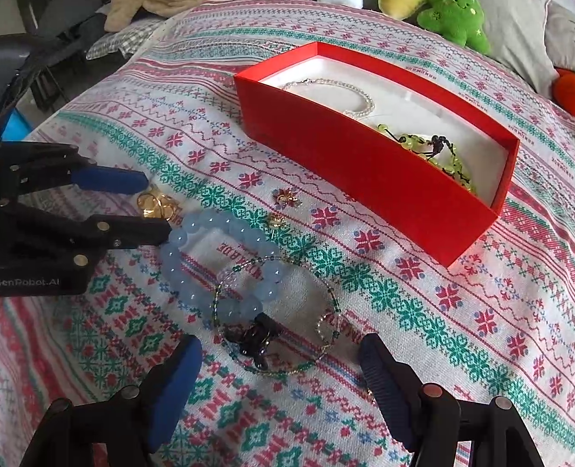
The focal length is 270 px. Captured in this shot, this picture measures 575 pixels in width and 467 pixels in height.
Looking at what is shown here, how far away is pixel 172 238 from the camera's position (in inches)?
6.07

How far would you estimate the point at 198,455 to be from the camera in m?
0.084

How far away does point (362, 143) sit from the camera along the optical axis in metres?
0.129

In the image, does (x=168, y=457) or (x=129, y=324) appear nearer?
(x=168, y=457)

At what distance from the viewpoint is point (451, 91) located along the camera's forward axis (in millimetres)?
241

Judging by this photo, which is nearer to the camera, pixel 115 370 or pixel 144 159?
pixel 115 370

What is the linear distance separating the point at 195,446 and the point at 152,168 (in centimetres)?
19.0

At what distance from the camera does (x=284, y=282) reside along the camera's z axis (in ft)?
0.449

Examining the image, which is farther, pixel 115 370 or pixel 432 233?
pixel 432 233

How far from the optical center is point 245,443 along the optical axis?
88 mm

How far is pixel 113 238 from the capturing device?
4.67 inches

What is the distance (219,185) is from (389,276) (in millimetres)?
122

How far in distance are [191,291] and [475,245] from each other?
180 mm

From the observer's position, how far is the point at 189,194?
0.173 m

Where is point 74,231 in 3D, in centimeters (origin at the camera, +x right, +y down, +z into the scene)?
(-10.0, -0.5, 9.6)

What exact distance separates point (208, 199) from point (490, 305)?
190mm

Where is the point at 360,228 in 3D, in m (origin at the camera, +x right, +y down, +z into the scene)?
(0.042, -0.004, 0.151)

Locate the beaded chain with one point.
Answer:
(280, 311)
